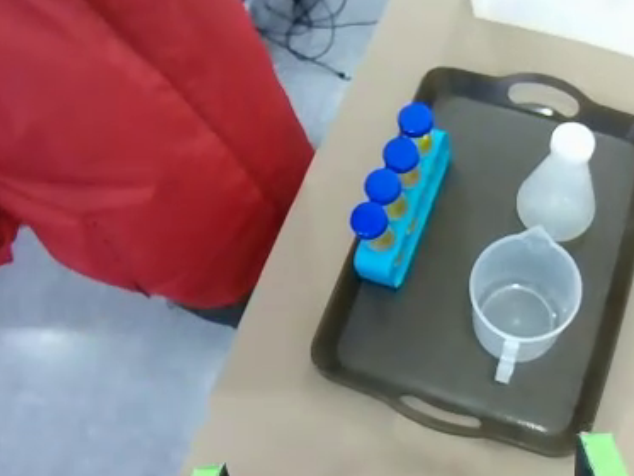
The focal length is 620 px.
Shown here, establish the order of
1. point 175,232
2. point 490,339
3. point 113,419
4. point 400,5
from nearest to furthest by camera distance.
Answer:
point 490,339, point 175,232, point 400,5, point 113,419

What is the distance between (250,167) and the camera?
0.73 meters

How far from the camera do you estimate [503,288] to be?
61.2 centimetres

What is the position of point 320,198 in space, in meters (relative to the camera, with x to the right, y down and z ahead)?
(0.004, -0.046, 0.708)

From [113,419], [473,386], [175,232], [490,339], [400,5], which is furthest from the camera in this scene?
[113,419]

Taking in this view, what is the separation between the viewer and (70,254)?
68.6 centimetres

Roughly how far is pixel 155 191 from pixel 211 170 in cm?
7.1

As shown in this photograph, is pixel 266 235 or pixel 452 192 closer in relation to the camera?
pixel 452 192

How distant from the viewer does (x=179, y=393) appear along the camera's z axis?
164.9 cm

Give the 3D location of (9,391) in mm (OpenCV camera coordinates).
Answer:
(-999, 474, 1781)

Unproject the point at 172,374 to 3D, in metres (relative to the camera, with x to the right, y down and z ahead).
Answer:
(-0.409, 0.379, 1.675)

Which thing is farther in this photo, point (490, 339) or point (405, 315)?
point (405, 315)

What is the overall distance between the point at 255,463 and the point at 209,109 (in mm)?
373

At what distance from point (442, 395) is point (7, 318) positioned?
175.7cm

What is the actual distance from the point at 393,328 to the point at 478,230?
0.14 m

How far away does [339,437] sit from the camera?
23.55 inches

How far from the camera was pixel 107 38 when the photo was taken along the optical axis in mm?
516

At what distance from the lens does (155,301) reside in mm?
1781

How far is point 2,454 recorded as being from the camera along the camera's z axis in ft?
5.57

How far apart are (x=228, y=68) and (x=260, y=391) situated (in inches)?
13.54

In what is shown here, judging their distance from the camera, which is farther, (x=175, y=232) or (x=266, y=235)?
(x=266, y=235)

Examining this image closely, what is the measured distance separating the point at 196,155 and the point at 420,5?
1.244 ft

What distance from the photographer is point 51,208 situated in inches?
23.38
